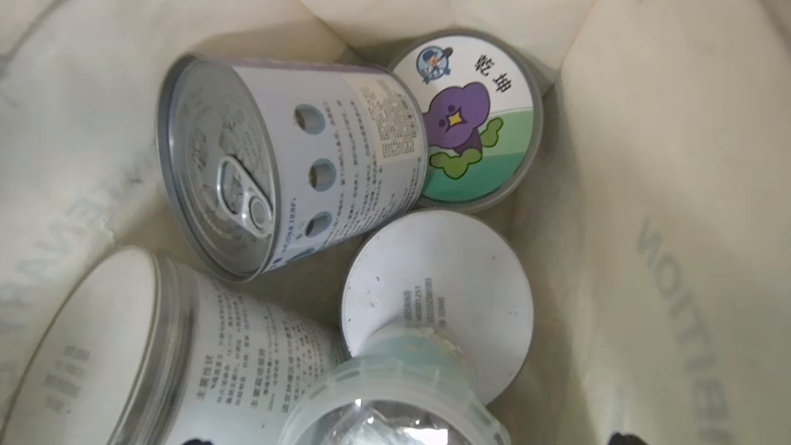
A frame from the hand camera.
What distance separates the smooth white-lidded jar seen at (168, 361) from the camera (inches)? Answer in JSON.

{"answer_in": 5}

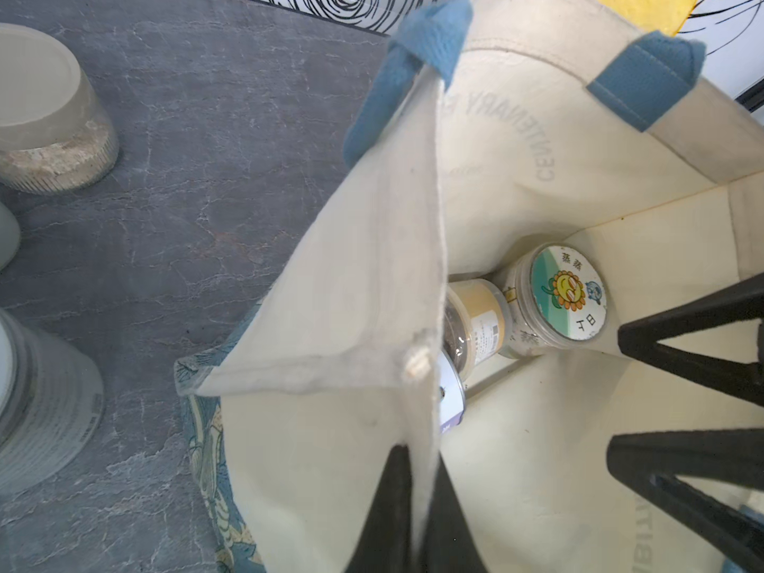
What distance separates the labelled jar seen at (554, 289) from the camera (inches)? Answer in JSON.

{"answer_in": 11}

